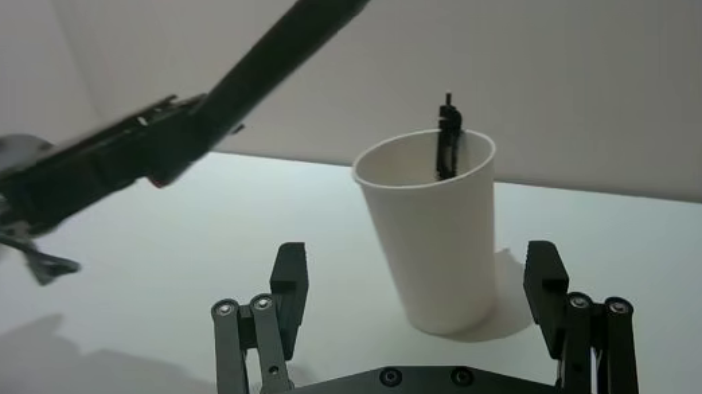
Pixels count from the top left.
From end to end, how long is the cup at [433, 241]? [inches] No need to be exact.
5 inches

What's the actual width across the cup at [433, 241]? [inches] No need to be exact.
3 inches

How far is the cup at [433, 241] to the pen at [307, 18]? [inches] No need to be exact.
7 inches

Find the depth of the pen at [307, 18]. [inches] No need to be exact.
6 inches

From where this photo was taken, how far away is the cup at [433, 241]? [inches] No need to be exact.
12 inches

